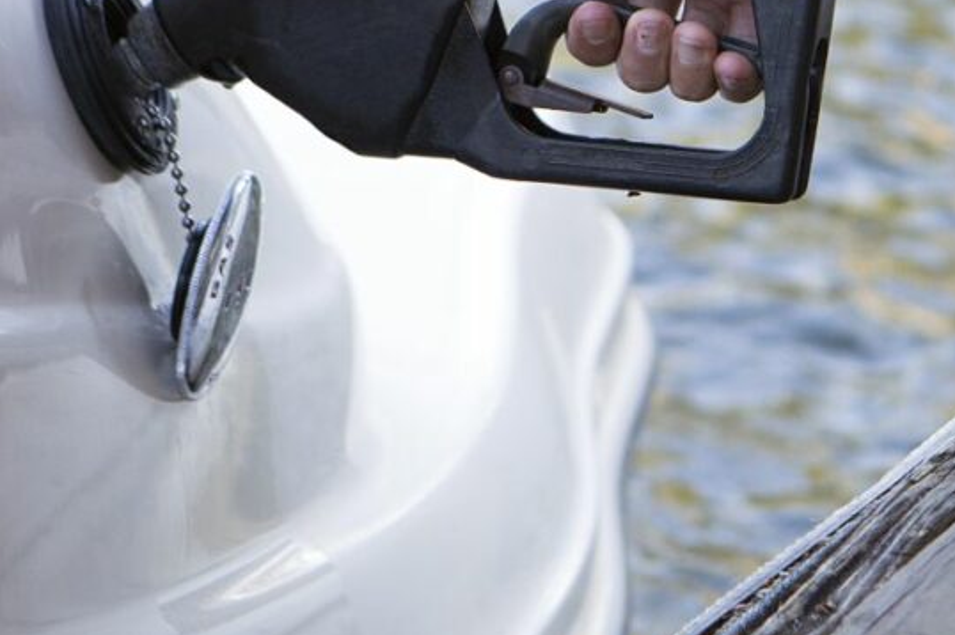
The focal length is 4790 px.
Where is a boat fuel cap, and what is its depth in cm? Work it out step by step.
Location: (213, 284)
Opposite edges: (183, 389), (247, 172)
Apparent size = √((247 − 183)² + (389 − 172)²) = 226 px
True size ≈ 7.9 cm
Distance = focal length × true size / apparent size = 4790 × 7.9 / 226 = 167.4 cm
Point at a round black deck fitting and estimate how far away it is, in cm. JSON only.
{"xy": [105, 61], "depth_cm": 165.1}
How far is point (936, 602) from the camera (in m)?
1.51
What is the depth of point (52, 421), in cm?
158.4
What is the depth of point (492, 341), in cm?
206.4
